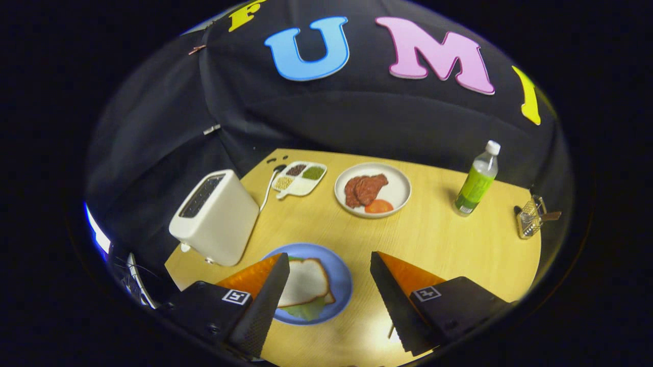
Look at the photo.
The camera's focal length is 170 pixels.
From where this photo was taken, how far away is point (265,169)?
~63.7 cm
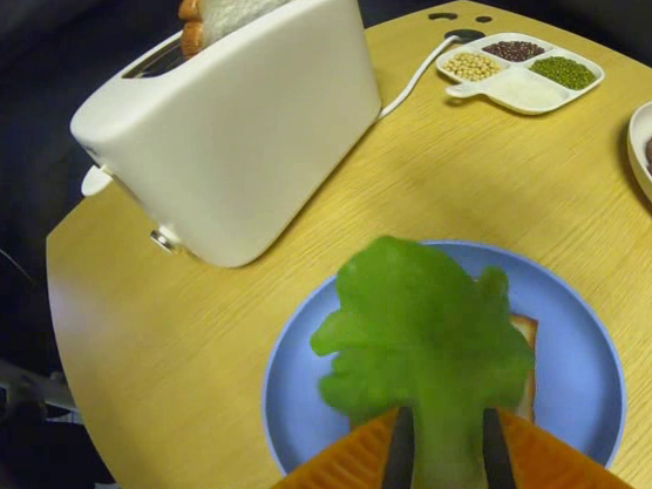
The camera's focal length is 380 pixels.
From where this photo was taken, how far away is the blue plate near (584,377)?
~15.8 cm
